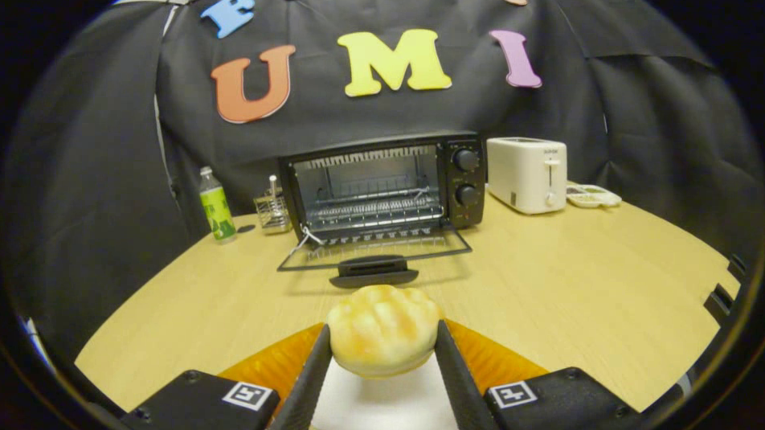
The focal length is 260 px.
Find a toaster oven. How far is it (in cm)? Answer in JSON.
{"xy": [382, 196], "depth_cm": 60.8}
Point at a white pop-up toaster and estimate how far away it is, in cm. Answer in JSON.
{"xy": [525, 160], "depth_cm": 42.7}
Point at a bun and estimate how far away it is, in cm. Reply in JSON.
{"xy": [382, 322], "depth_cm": 13.0}
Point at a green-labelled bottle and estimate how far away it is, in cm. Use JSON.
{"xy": [211, 190], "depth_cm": 50.7}
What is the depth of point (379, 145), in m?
0.38
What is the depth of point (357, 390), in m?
0.17
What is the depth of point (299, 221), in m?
0.44
